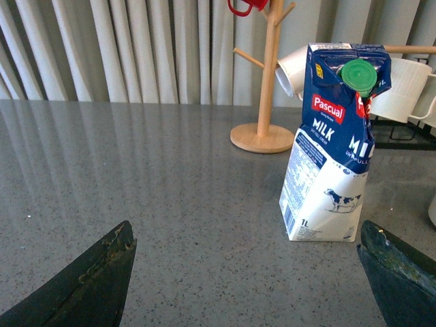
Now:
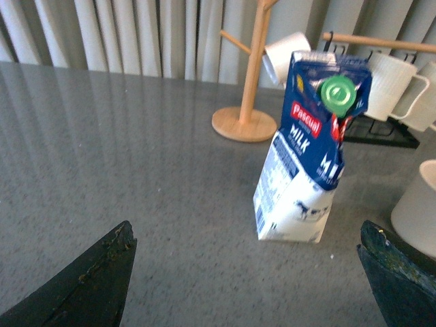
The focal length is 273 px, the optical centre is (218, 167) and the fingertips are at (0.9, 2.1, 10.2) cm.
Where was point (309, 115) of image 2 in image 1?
[331, 105]
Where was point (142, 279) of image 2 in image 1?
[172, 282]
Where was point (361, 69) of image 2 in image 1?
[378, 54]
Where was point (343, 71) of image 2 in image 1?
[361, 56]
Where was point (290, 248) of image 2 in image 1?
[324, 248]
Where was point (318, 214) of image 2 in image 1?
[351, 204]
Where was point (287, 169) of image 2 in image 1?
[313, 161]
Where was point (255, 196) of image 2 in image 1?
[281, 199]
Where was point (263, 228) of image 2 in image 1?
[293, 227]
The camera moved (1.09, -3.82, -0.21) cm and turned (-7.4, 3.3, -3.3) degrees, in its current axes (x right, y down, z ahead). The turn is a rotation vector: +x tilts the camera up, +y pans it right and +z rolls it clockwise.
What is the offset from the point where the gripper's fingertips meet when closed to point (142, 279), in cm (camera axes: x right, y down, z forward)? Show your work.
In image 1: (172, 282)
Lens distortion: small
Corrected for the turn = (172, 282) rotated by (7.4, -3.3, 3.3) degrees = (153, 240)
Disparity in y = 240 - 279 = -39 px
Pixels from centre = 240 - 167 = 73 px
Depth = (focal length × move down - pixels from centre × move ahead) / disparity = (273 × (-3.82) - 73 × (-0.21)) / (-39) = (-1042.86 - (-15.33)) / (-39) = -1027.53 / (-39) = 26.3 cm
Right of the camera = (x - centre x) × depth / focal length = (142 - 218) × 26.3 / 273 = -7.3 cm
Down from the camera = (y - centre y) × depth / focal length = (279 - 167) × 26.3 / 273 = 10.8 cm
Offset = (right, down, depth) - fingertips = (-7.3, 10.8, 26.3) - (0.9, 2.1, 10.2) = (-8.2, 8.7, 16.1) cm
Between the fingers? no
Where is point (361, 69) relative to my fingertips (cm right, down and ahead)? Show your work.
In image 1: (378, 54)
Lens distortion: small
Corrected for the turn = (378, 54) rotated by (7.4, -3.3, 3.3) degrees = (374, 24)
Disparity in y = 24 - 69 = -45 px
Pixels from centre = 24 - 167 = -143 px
Depth = (focal length × move down - pixels from centre × move ahead) / disparity = (273 × (-3.82) - (-143) × (-0.21)) / (-45) = (-1042.86 - 30.03) / (-45) = -1072.89 / (-45) = 23.8 cm
Right of the camera = (x - centre x) × depth / focal length = (361 - 218) × 23.8 / 273 = 12.5 cm
Down from the camera = (y - centre y) × depth / focal length = (69 - 167) × 23.8 / 273 = -8.5 cm
Offset = (right, down, depth) - fingertips = (12.5, -8.5, 23.8) - (0.9, 2.1, 10.2) = (11.6, -10.6, 13.6) cm
Between the fingers? no
